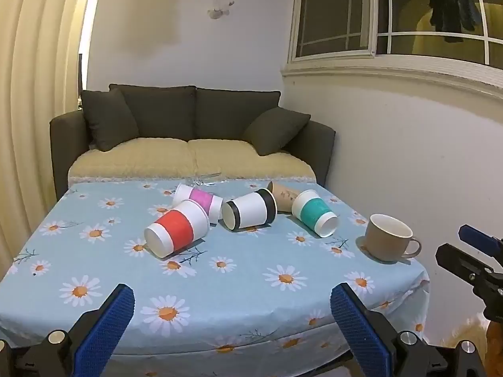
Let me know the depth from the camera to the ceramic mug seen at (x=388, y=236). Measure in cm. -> 39.3
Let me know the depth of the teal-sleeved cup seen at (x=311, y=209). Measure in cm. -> 49.2
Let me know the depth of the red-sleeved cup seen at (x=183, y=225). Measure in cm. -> 37.7
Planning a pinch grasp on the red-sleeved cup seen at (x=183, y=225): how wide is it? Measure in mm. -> 61
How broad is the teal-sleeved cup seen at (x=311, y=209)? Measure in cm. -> 6.2
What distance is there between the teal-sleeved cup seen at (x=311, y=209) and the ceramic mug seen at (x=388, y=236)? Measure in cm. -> 17.0
